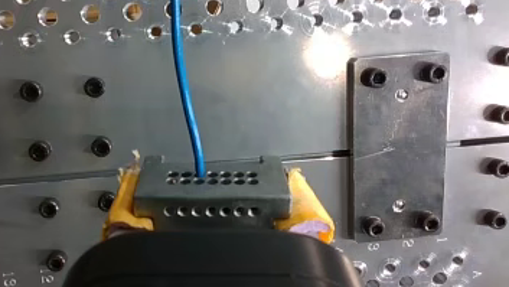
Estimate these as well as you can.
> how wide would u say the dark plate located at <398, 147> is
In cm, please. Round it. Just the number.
5
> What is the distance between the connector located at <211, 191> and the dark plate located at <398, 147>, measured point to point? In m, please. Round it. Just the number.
0.15
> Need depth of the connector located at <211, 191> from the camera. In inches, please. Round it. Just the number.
4
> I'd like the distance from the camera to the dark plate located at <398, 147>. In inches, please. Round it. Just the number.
9
